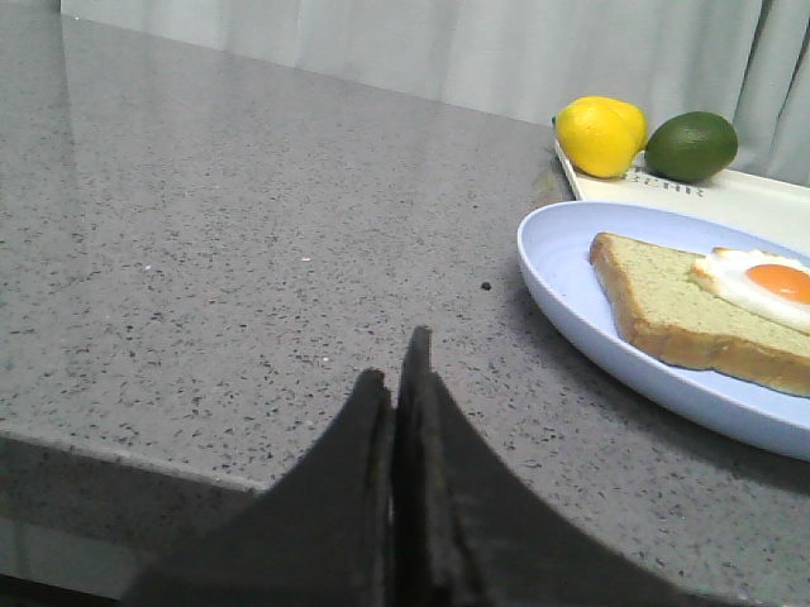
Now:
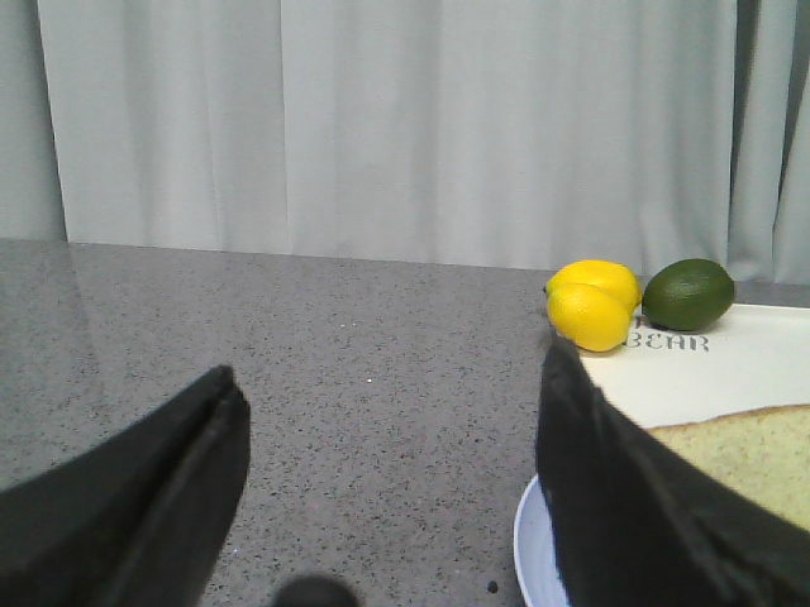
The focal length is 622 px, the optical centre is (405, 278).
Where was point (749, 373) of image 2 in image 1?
[740, 217]
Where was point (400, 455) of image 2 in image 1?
[399, 202]
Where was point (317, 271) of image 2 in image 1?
[320, 83]
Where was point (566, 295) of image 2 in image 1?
[580, 109]
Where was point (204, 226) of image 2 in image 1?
[207, 21]
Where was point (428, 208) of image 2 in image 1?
[444, 38]
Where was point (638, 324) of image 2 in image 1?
[638, 170]
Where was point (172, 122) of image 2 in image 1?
out of view
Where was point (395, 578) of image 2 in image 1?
[391, 265]
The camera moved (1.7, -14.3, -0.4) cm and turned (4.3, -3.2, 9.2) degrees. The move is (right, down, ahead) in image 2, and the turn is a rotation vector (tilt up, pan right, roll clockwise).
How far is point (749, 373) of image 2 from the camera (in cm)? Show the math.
In image 1: (740, 217)
Lens distortion: small
Corrected for the turn = (740, 217) rotated by (-4.3, 3.2, -9.2) degrees = (772, 206)
Parallax in y = 206 - 373 = -167 px
Pixels from centre = 206 - 278 = -72 px
Depth = (focal length * move down - pixels from centre * move ahead) / parallax = (622 * (-14.3) - (-72) * (-0.4)) / (-167) = (-8894.6 - 28.8) / (-167) = -8923.4 / (-167) = 53.4 cm
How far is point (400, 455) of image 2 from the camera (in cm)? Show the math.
In image 1: (399, 202)
Lens distortion: small
Corrected for the turn = (399, 202) rotated by (-4.3, 3.2, -9.2) degrees = (425, 248)
Parallax in y = 248 - 455 = -207 px
Pixels from centre = 248 - 278 = -30 px
Depth = (focal length * move down - pixels from centre * move ahead) / parallax = (622 * (-14.3) - (-30) * (-0.4)) / (-207) = (-8894.6 - 12) / (-207) = -8906.6 / (-207) = 43.0 cm
